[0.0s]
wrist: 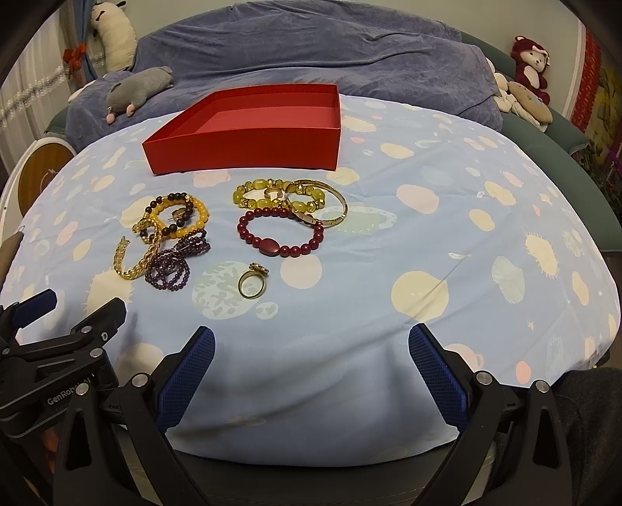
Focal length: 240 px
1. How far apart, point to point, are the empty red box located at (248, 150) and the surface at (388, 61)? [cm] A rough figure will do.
approx 122cm
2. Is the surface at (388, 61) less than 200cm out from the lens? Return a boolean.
True
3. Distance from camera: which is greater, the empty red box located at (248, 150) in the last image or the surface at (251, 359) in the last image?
The empty red box located at (248, 150) in the last image is further away.
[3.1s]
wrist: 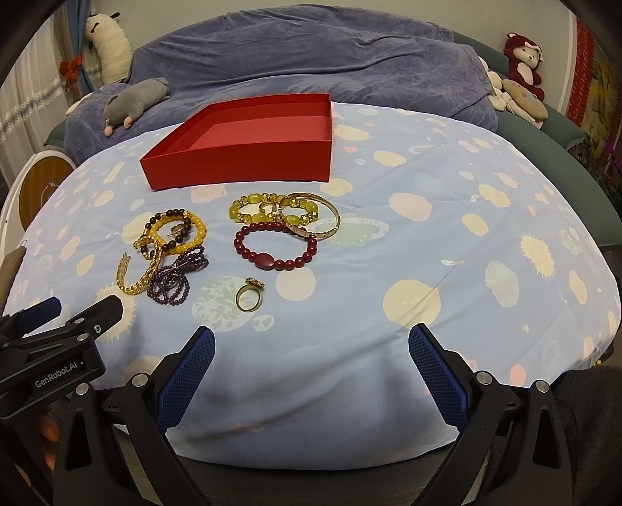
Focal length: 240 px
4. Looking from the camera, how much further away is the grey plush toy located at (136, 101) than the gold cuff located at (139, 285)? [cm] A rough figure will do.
The gap is 55cm.
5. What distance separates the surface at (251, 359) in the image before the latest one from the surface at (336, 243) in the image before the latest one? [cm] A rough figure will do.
Close to 11cm.
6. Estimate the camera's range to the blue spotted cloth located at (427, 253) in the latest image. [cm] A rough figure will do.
It's roughly 19cm from the lens.
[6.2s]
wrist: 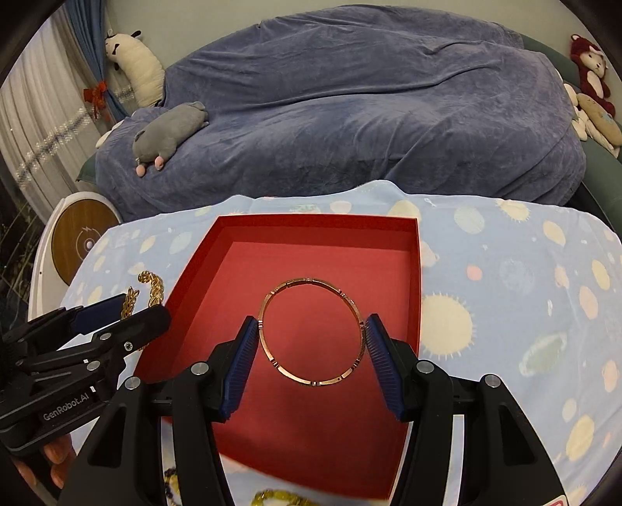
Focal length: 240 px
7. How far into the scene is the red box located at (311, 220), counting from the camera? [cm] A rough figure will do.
Approximately 27cm.
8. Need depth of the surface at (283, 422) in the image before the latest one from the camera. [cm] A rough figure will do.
Somewhere near 12cm.
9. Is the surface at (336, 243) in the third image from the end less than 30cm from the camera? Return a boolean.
True
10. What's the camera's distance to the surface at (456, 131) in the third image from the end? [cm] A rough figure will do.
Around 37cm.
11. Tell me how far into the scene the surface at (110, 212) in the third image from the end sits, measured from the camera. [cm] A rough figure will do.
22cm from the camera.
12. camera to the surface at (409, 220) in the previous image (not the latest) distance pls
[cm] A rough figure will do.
Depth: 22cm.
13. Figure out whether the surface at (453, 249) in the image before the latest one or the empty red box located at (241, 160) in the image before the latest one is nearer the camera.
It's the surface at (453, 249) in the image before the latest one.
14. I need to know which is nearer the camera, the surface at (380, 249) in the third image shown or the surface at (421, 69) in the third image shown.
The surface at (380, 249) in the third image shown sits closer.
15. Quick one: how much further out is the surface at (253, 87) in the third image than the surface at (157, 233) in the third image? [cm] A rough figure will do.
That's about 51cm.
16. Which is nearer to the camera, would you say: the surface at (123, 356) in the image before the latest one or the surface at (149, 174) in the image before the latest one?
The nearer one is the surface at (123, 356) in the image before the latest one.
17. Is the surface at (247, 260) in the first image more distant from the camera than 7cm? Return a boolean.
True
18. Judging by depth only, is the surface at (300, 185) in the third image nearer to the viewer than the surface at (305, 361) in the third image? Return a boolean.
False
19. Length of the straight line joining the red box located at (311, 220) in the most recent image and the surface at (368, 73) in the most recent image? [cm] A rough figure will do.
Somewhere around 93cm.
